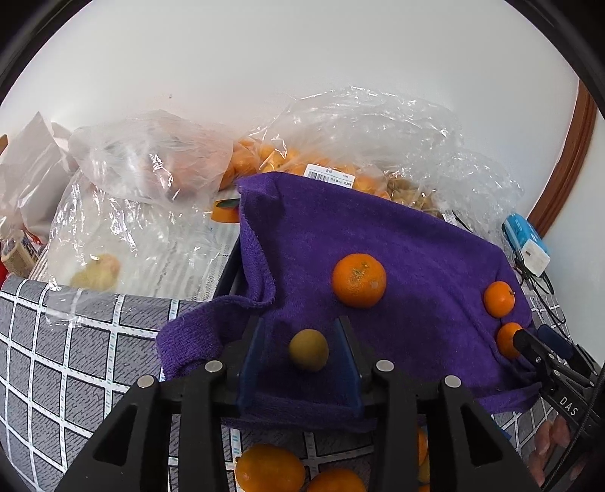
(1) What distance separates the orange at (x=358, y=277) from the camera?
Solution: about 6.1 in
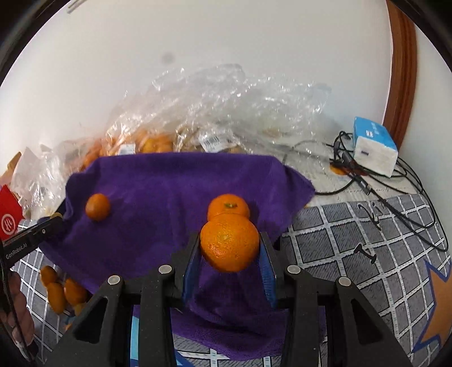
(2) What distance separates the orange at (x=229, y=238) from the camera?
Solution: about 4.1 in
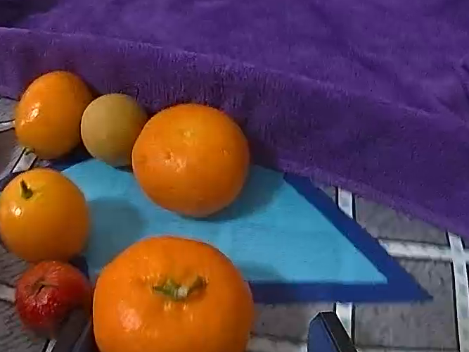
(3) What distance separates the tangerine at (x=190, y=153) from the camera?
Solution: about 5.3 in
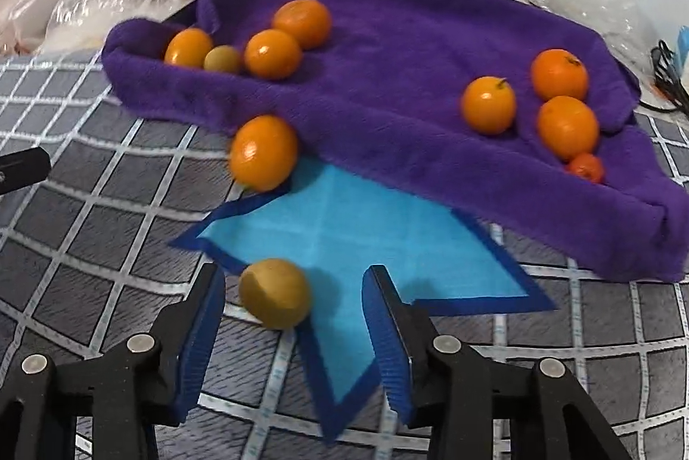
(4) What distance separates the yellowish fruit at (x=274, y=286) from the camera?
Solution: about 4.9 in
